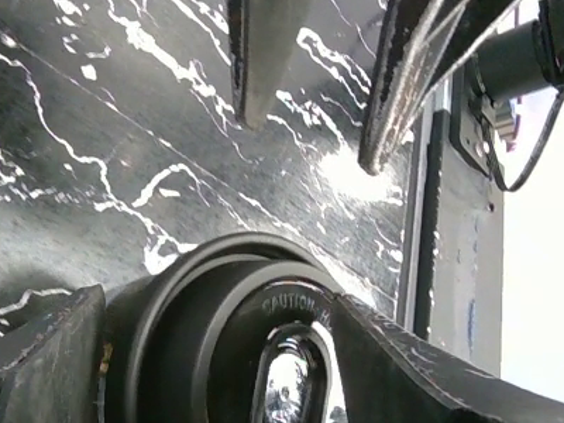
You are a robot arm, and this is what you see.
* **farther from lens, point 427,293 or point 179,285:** point 427,293
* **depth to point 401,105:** 14.8 cm
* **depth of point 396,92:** 14.5 cm
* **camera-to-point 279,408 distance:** 14.0 cm
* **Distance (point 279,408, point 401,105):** 8.5 cm
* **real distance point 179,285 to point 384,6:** 38.4 cm
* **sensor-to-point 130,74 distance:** 25.6 cm
